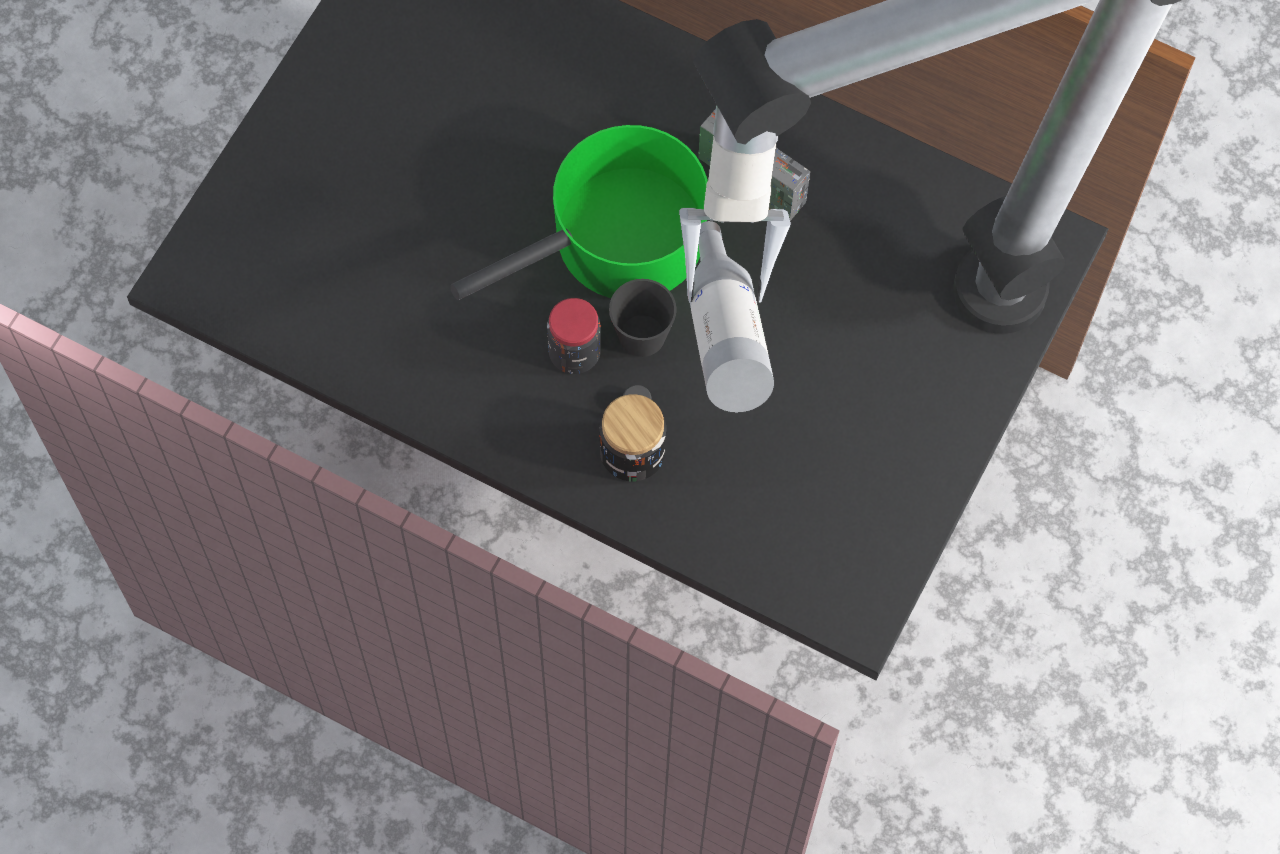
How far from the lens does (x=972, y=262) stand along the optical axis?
3.617 metres

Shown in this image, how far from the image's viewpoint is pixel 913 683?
428.0cm

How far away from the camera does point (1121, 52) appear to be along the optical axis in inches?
119.34

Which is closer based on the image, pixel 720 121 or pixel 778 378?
pixel 720 121

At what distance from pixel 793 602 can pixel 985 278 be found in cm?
48.4

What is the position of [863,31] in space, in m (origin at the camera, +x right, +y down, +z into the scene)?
(0.238, -0.421, 2.963)

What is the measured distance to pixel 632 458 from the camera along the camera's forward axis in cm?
346.0

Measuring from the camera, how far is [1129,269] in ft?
14.897

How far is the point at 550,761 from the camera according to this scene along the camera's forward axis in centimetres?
376.8

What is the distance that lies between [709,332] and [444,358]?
56.6 cm

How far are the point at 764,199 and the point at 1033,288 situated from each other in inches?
21.73

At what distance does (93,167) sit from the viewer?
459.3 centimetres

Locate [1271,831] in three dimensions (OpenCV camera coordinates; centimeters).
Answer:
(95.2, 61.0, 419.9)

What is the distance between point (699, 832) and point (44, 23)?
75.15 inches

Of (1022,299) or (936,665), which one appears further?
(936,665)

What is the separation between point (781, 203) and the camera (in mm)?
3645

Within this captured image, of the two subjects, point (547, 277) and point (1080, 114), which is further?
point (547, 277)
